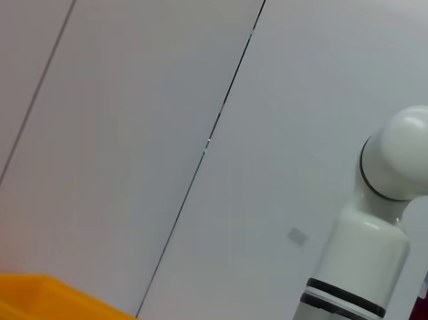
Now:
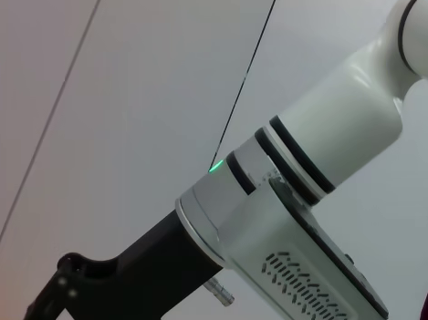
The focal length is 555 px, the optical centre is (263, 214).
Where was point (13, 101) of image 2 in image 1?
[13, 35]
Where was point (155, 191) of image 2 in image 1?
[160, 141]
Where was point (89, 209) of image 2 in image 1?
[93, 155]
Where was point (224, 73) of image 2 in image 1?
[234, 19]
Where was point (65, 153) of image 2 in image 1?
[67, 95]
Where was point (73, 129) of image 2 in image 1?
[76, 69]
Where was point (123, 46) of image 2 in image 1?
out of view
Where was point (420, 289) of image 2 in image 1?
[427, 248]
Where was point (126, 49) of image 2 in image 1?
out of view
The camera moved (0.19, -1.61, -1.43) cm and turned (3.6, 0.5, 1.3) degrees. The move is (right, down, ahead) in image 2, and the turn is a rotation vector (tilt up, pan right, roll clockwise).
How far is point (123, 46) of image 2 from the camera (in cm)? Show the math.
In image 1: out of view, so can't triangulate
Estimated depth ≈ 60.6 cm
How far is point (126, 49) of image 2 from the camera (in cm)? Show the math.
In image 1: out of view, so can't triangulate
Estimated depth ≈ 61.1 cm
